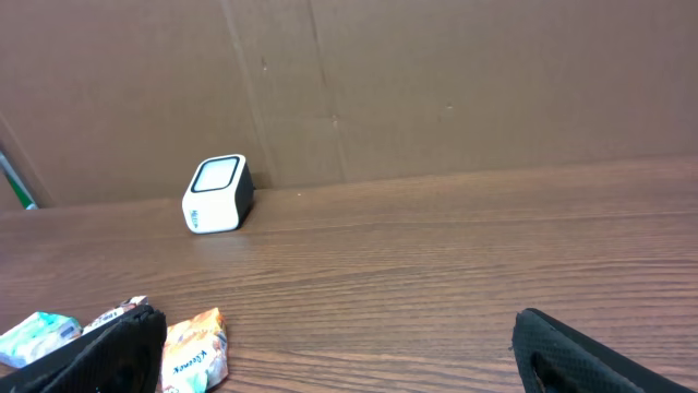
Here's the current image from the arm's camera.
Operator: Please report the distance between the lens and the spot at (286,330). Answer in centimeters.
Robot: 35.0
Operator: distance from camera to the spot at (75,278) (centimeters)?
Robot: 51.6
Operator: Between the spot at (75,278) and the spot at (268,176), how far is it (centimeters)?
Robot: 34.4
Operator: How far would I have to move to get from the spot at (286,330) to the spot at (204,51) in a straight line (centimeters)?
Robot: 49.5
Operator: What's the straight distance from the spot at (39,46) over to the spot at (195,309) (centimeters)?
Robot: 66.4
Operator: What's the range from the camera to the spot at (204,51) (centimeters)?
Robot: 60.7
